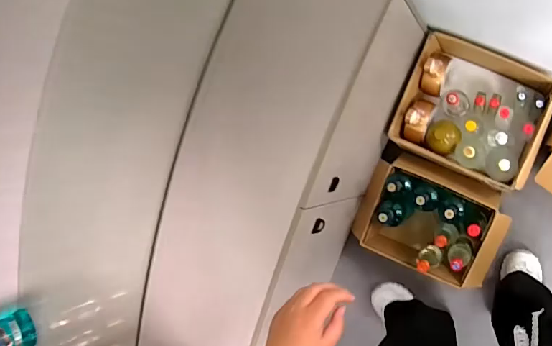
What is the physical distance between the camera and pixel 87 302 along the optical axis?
2.688ft

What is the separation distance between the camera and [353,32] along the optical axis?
2.571ft

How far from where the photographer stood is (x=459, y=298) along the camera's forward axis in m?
1.281

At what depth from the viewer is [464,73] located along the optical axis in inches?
48.43
